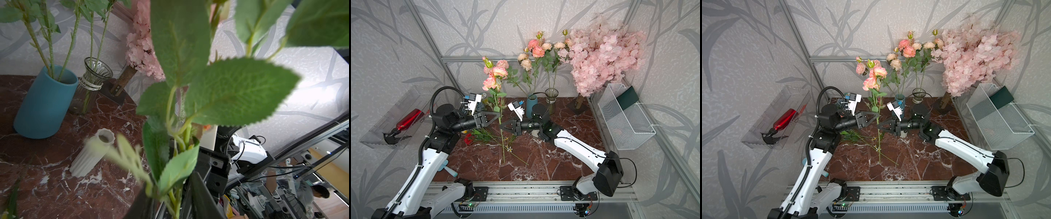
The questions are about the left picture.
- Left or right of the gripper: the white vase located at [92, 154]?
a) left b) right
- a) left
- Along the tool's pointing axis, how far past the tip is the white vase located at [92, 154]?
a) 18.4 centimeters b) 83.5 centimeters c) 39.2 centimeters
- a) 18.4 centimeters
